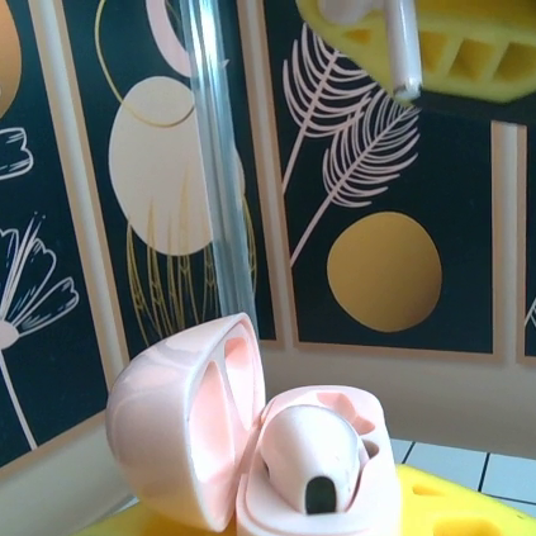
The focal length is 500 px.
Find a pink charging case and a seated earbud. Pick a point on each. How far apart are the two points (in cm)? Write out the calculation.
Pink charging case: at (188, 412), depth ≈ 6.3 cm
Seated earbud: at (312, 450), depth ≈ 6.4 cm
Gap across the image ≈ 1.6 cm
Depth gap = 6.4 - 6.3 = 0.1 cm
Distance = sqrt(gap across the image^2 + depth gap^2) = sqrt(1.6^2 + 0.1^2) = 1.6 cm
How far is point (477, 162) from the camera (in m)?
0.648
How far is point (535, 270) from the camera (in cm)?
65.3
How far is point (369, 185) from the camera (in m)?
0.718
